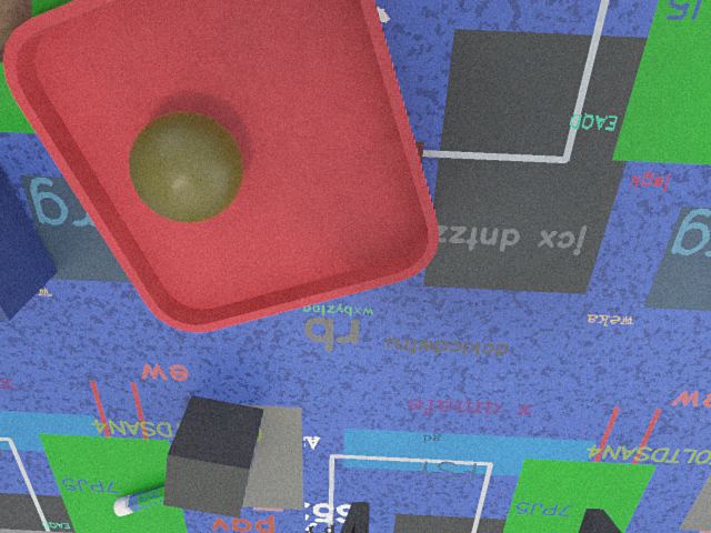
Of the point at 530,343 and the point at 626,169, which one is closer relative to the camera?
the point at 626,169

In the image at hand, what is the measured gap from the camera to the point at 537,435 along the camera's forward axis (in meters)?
0.292

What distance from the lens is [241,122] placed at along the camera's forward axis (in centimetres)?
20.6

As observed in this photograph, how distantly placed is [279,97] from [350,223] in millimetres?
58

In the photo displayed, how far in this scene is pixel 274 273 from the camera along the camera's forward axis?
0.789 feet

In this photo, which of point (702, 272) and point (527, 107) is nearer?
point (527, 107)

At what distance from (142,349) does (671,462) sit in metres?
0.292

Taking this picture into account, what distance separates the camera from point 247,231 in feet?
0.754

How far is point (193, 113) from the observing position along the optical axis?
0.611 ft

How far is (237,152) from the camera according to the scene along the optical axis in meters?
0.191

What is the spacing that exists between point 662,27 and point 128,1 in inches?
7.32

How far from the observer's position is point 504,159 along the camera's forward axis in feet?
0.700

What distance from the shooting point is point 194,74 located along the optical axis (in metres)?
0.198

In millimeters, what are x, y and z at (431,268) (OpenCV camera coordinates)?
(34, 1, 240)

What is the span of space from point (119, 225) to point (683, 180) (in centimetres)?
23.2

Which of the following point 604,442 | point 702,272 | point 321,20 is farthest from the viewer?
point 604,442

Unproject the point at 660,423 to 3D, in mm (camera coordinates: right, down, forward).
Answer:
(161, 83, 284)
